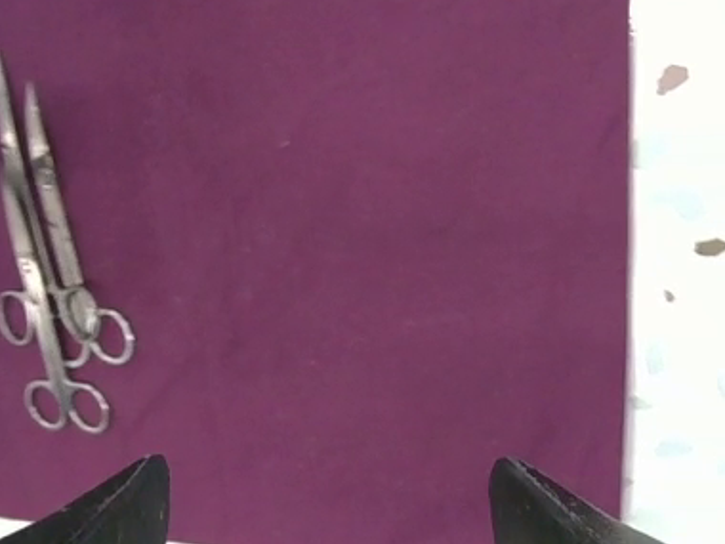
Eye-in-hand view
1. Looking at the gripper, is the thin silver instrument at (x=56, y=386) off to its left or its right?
Left.
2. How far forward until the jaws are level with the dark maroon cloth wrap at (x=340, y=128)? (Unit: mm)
180 mm.
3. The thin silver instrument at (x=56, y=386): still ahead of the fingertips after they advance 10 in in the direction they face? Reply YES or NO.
NO.
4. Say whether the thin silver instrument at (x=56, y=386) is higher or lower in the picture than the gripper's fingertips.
Higher.
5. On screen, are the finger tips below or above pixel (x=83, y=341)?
Below.
